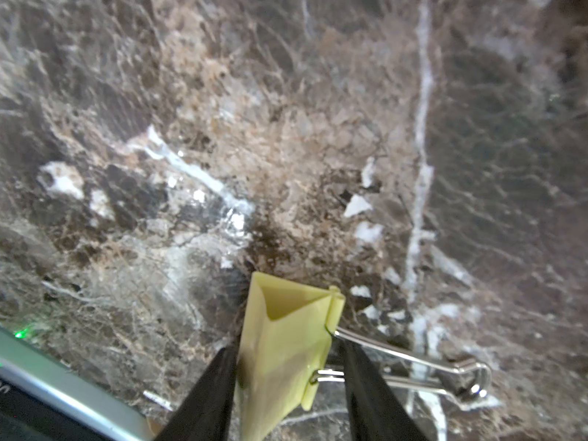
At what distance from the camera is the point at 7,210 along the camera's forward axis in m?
0.09

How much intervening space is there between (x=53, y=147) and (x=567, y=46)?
6.26 inches

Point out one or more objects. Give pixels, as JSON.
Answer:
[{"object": "yellow clip", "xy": [281, 320]}]

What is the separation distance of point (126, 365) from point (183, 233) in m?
0.07

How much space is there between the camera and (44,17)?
0.07m

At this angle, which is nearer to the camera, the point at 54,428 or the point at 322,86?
the point at 322,86

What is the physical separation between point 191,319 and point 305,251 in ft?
0.18

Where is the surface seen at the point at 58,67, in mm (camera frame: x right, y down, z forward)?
(-74, -45, 75)

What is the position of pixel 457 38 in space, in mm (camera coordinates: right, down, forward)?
(45, -47, 69)

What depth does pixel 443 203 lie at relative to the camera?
82mm

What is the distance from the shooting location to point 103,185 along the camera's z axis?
0.09m

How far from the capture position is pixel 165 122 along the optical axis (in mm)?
78

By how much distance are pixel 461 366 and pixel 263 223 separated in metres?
0.10

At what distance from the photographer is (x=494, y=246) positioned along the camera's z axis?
8.6cm

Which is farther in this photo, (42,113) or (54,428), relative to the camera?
(54,428)

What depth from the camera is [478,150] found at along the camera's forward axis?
77 mm

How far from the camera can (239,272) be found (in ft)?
0.30
